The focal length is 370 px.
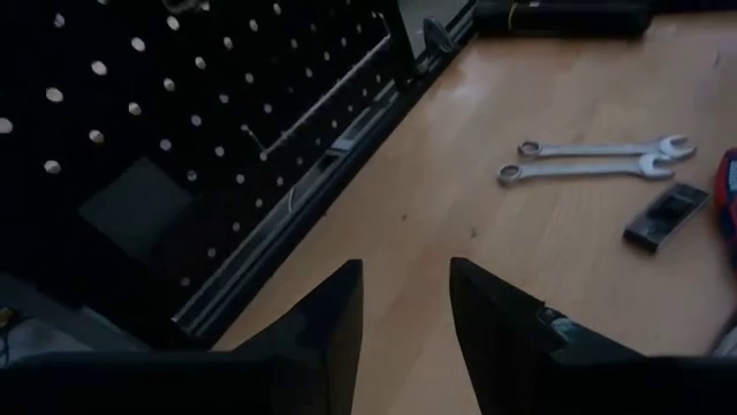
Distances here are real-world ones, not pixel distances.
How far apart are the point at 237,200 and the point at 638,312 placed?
32.8cm

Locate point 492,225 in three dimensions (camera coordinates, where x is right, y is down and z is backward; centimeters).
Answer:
(10.8, 1.3, -33.2)

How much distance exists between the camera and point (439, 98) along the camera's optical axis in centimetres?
49.8

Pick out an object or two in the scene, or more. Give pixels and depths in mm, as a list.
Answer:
- small black block [666,216]: 273 mm

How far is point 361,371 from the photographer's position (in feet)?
0.913

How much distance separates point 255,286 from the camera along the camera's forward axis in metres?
0.361

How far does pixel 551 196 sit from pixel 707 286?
12.5 cm

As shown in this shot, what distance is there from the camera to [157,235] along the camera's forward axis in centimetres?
29.1

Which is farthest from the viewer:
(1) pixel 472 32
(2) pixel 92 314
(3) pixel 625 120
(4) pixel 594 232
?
(1) pixel 472 32

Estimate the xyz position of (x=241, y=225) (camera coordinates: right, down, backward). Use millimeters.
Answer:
(-123, 14, -353)

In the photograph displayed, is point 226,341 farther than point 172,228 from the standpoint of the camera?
Yes

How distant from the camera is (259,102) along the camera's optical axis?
34.5 centimetres

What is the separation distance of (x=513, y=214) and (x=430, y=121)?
18.5 cm

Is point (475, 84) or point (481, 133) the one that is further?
point (475, 84)

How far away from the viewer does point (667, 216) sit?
10.75 inches

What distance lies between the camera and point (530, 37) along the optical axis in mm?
531

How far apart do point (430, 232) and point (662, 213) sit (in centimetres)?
18.0

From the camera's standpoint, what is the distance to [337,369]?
68 millimetres
